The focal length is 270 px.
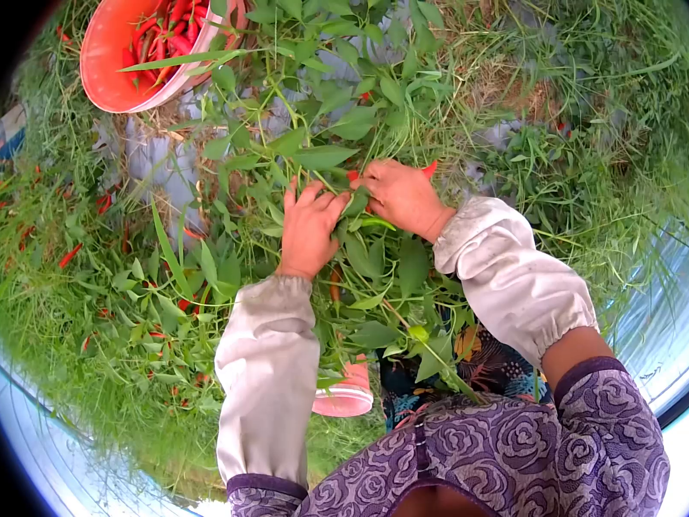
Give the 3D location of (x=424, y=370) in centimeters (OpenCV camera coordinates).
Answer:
(11.4, 16.5, 35.0)

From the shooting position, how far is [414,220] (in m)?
0.34

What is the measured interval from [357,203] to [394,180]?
0.203 feet

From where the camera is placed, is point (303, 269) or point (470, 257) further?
point (303, 269)

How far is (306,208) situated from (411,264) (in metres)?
0.17

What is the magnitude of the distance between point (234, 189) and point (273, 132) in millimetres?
215

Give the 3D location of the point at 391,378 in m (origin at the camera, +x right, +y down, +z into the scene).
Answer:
(0.113, 0.306, 0.616)

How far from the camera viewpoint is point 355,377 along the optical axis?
1.07m

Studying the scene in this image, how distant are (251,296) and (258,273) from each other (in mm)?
172

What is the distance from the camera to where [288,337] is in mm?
314

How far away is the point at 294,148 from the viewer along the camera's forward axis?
273mm

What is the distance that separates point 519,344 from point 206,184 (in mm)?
822

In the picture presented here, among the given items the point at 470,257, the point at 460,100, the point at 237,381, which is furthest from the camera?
the point at 460,100

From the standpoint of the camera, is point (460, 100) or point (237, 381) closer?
point (237, 381)

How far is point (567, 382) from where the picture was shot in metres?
0.17

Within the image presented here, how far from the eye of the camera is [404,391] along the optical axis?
56.1 centimetres

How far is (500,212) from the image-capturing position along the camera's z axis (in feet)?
0.95

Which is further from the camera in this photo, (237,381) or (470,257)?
(470,257)

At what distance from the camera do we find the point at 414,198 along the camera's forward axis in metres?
0.34

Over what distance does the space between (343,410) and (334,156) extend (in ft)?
4.08

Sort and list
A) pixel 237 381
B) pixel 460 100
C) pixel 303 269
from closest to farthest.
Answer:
pixel 237 381 → pixel 303 269 → pixel 460 100

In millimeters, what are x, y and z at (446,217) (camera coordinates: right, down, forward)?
(137, -56, 337)

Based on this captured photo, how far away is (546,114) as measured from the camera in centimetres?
54.0
